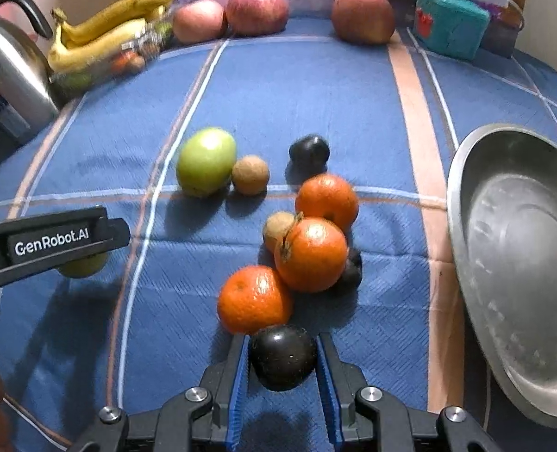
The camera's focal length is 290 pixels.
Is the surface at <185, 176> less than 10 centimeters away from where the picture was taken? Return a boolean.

false

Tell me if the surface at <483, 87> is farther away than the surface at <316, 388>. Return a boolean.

true

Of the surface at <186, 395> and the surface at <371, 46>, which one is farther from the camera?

the surface at <371, 46>

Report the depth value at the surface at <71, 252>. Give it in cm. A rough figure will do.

12 centimeters

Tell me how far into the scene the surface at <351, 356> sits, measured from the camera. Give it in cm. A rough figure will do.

14 centimeters

